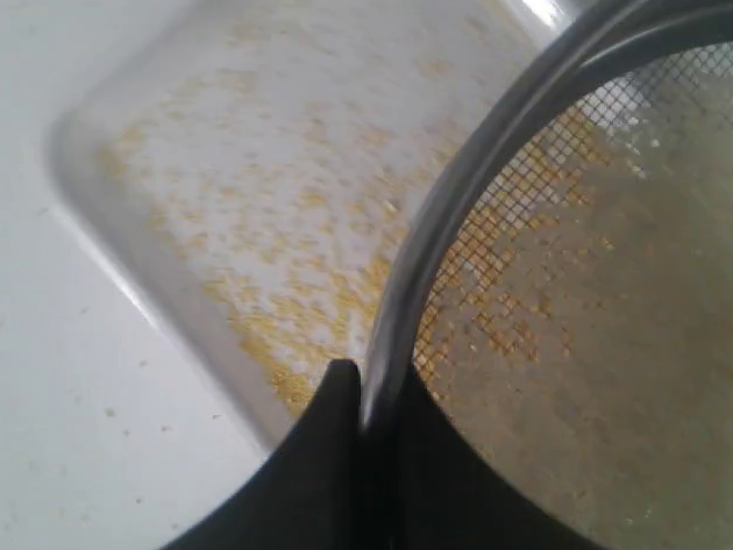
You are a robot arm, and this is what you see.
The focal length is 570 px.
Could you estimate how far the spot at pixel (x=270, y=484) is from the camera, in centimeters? Around 7.5 centimeters.
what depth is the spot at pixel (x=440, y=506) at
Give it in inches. Looks like 2.7 inches.
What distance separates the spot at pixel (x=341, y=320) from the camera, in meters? About 0.224 meters.
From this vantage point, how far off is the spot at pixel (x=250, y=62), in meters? Close to 0.212 meters.
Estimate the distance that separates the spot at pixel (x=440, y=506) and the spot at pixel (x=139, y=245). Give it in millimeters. Just about 173 millimeters.
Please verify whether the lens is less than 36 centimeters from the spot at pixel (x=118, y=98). yes
